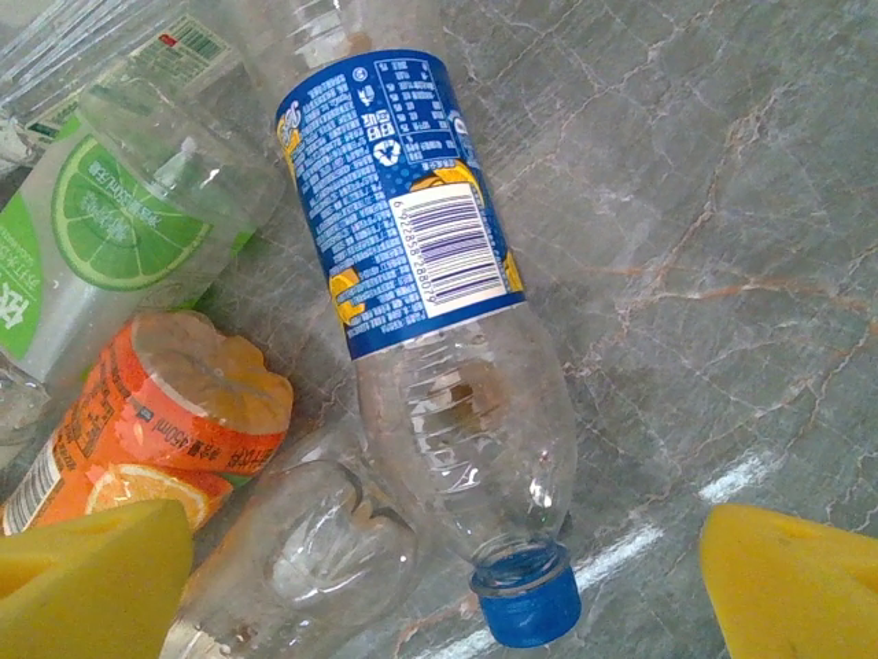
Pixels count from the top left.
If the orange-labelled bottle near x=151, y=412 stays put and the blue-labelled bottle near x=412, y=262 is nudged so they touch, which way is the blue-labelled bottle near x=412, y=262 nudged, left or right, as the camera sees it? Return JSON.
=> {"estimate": "left"}
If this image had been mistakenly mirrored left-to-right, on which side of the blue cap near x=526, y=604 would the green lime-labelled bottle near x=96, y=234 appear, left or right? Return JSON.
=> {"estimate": "right"}
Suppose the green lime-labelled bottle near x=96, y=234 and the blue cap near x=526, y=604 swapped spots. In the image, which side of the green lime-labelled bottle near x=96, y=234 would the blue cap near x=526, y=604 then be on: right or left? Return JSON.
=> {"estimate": "left"}
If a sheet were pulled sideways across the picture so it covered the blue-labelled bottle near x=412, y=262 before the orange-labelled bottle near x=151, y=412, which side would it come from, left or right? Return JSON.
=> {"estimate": "right"}
